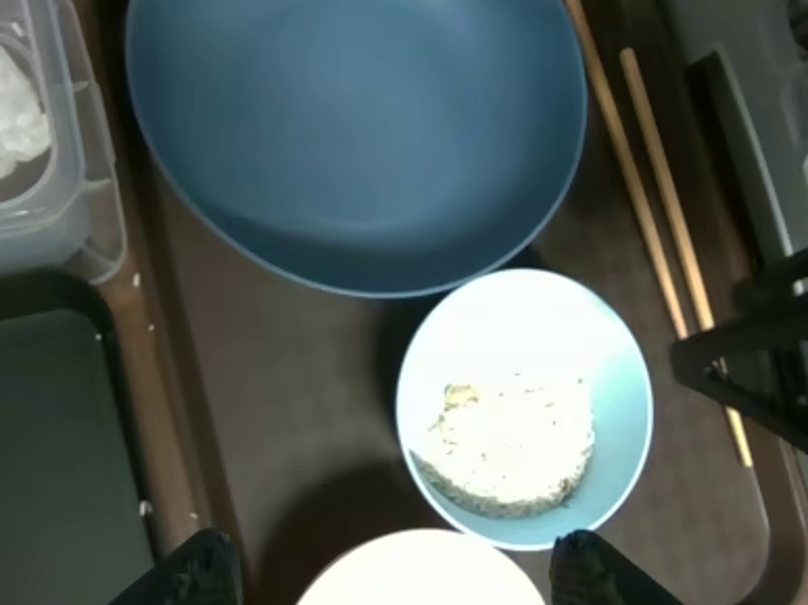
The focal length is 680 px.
Input: Do we move right or left to line up with the light blue bowl seen at x=525, y=324? Reply in plain English.
Output: For the light blue bowl seen at x=525, y=324, it's right.
Input: How far does the TCP still need to travel forward to reach the level of the light blue bowl seen at x=525, y=324? Reply in plain English.
Output: Around 22.4 centimetres to go.
